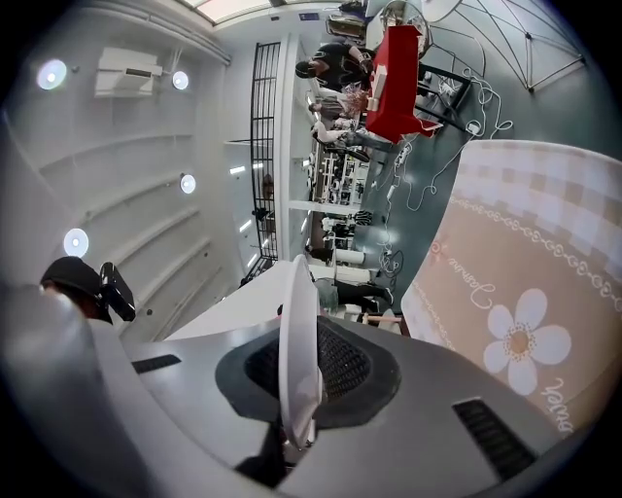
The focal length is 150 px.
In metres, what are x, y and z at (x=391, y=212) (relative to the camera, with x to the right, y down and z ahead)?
(1.221, -0.505, 2.120)

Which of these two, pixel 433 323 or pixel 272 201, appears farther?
pixel 272 201

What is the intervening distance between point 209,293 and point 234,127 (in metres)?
6.88

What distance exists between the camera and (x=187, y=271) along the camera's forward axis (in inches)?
185.66

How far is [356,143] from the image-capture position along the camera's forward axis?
86.96 inches

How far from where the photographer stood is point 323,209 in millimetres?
4404

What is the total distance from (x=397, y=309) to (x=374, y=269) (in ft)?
3.41

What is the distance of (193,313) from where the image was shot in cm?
504.9

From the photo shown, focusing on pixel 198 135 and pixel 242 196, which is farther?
pixel 242 196

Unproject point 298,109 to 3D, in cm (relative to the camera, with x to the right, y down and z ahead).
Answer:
(-41.8, -407.3, 351.5)

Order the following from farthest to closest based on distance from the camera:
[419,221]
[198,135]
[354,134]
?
[198,135] → [354,134] → [419,221]

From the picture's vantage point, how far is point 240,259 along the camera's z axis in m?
6.54

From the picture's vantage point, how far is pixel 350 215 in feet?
10.85

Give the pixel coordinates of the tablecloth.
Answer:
[526,340]

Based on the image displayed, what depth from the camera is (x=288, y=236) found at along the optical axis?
16.843ft

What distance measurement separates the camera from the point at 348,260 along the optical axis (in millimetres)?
3268

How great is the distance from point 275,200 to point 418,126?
4.26 m

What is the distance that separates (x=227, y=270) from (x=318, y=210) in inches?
221.41

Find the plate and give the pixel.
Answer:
(296, 321)
